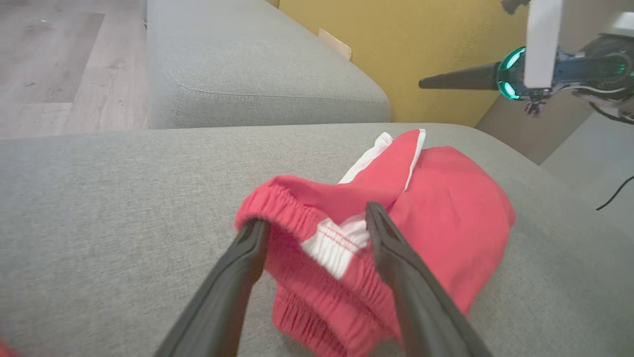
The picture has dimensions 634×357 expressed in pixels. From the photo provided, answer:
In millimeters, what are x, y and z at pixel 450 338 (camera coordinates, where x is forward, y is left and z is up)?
(53, -30, -34)

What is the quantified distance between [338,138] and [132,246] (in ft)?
0.826

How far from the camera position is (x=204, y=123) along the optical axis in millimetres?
425

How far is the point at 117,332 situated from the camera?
114 mm

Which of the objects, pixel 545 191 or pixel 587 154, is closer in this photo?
pixel 545 191

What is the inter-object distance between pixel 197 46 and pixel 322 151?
1.344 feet

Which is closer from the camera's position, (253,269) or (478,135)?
(253,269)

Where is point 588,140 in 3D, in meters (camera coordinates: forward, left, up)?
(0.752, -0.894, 0.163)

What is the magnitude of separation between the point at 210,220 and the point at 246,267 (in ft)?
0.372

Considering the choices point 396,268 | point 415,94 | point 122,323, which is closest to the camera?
point 396,268

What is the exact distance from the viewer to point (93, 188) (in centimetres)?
17.3

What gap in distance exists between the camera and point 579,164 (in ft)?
2.567

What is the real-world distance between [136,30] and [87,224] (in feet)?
5.936

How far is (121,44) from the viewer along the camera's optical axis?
119.8 cm

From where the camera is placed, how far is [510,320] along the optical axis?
0.593 feet

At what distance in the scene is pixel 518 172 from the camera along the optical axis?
1.334 feet

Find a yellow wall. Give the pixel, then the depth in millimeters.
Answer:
[421,45], 610 millimeters

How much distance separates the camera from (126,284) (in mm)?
130
